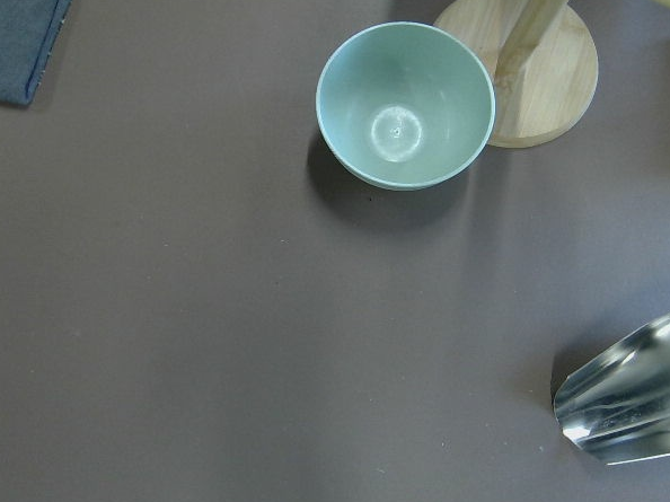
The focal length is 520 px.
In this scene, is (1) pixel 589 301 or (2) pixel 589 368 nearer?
(2) pixel 589 368

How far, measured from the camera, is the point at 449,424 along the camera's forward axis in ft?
1.328

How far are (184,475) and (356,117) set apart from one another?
31.6 cm

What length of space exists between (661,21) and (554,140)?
0.508ft

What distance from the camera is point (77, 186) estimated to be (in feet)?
1.436

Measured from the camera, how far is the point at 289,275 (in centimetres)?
42.5

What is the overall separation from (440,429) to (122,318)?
0.267 meters

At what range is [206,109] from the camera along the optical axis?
451mm

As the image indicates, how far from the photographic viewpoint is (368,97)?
0.437 m

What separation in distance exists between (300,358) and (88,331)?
0.171 m

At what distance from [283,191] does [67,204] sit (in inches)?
7.14

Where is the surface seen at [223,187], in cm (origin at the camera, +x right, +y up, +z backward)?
(-9.3, 5.3, -43.8)

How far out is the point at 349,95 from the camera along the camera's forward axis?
42.8cm

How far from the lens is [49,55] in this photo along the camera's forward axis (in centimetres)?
45.9

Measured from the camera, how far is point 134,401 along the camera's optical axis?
1.334ft

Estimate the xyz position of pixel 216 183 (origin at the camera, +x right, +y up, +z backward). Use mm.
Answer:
(-100, 57, -439)

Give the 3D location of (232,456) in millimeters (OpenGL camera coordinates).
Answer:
(-79, -158, -399)

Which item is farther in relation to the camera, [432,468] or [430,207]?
[430,207]

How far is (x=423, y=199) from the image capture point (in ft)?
1.434

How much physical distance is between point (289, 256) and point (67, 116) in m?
0.229
